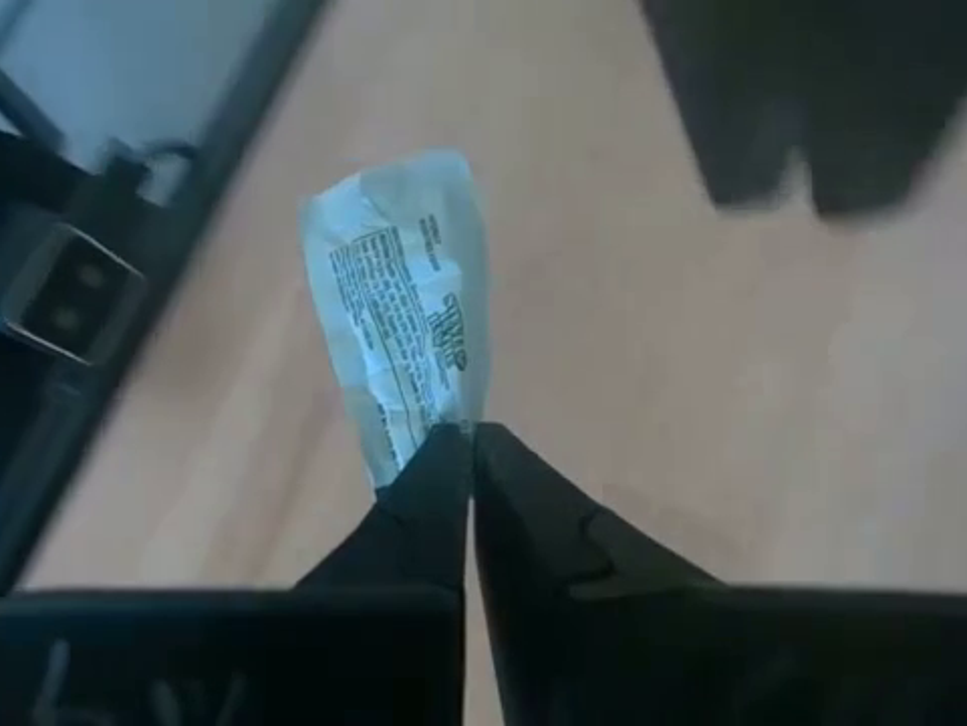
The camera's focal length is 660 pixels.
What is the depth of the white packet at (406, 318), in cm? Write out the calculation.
Physical size ≈ 2.8 cm
Edges: (328, 341), (486, 295)
Size in pixels = √((486 - 328)² + (341 - 295)²) = 165 px
Depth = focal length · physical size / size in pixels = 660 · 2.8 / 165 = 11.2 cm
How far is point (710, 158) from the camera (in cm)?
10.3
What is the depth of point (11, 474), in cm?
26.6
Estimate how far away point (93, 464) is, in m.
0.261
